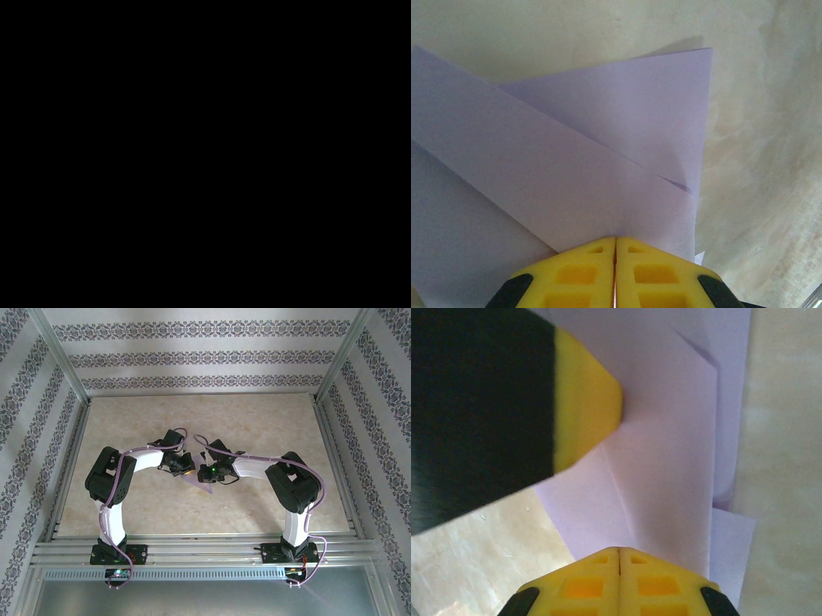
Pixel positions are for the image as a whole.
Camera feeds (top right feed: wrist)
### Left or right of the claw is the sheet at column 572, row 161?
left

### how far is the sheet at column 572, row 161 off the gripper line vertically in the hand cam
up by 4.0 cm

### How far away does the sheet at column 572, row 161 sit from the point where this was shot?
7.0 cm

